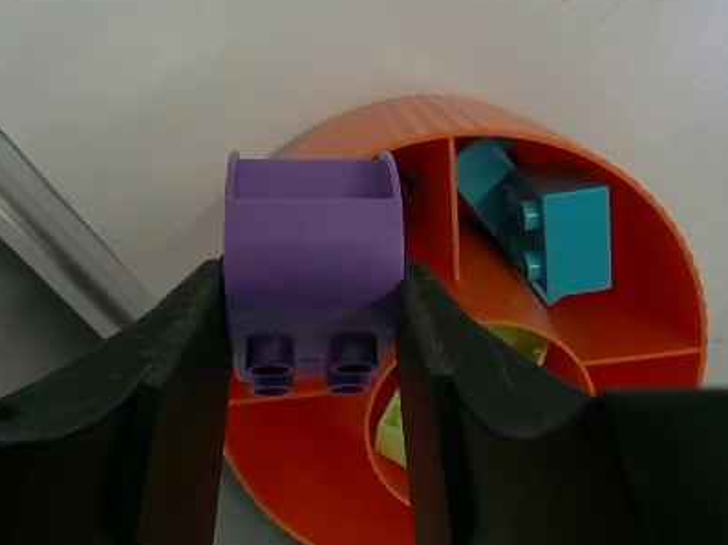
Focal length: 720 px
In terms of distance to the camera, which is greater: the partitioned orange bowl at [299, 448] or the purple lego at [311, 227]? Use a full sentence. Out of the partitioned orange bowl at [299, 448] and the purple lego at [311, 227], the one further from the camera is the partitioned orange bowl.
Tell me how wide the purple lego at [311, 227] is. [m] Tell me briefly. In reality, the purple lego at [311, 227] is 0.033 meters wide.
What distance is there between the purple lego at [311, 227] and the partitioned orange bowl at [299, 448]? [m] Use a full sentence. Going straight from the purple lego at [311, 227] to the partitioned orange bowl at [299, 448] covers 0.135 meters.
